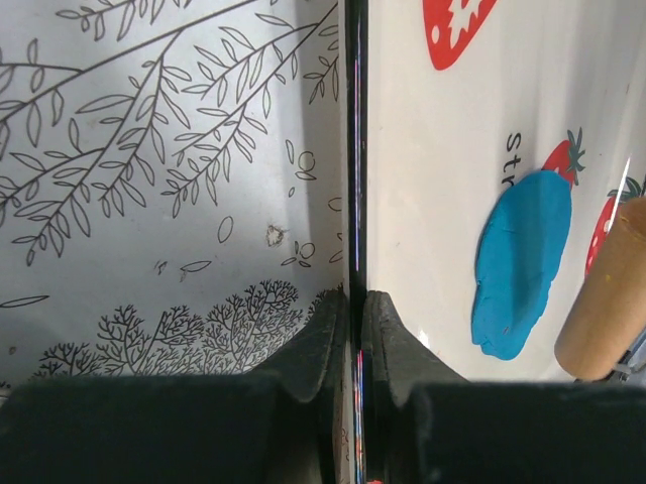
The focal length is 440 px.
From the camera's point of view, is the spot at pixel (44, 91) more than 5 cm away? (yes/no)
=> yes
